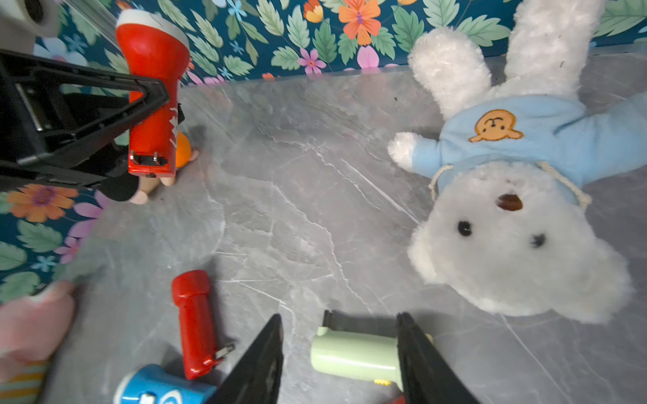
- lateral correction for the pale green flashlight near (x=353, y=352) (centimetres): 1.8 to the right
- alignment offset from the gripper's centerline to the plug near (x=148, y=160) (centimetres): 14.3 to the left and 3.4 up
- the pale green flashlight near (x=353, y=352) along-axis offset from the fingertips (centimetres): 7.4
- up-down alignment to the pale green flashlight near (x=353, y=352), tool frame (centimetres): 14.1 down
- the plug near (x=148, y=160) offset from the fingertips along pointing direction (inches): 4.0
